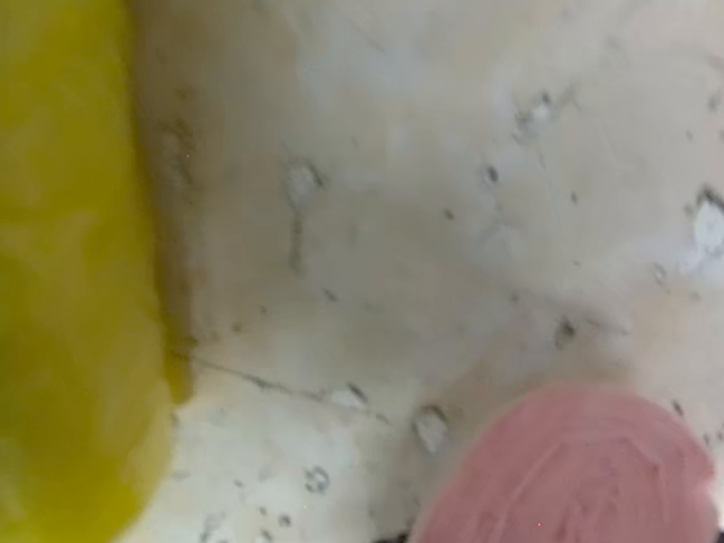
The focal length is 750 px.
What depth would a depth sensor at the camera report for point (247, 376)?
About 14.1 cm.
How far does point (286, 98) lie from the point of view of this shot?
About 11.7 cm.
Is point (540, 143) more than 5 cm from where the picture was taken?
Yep.
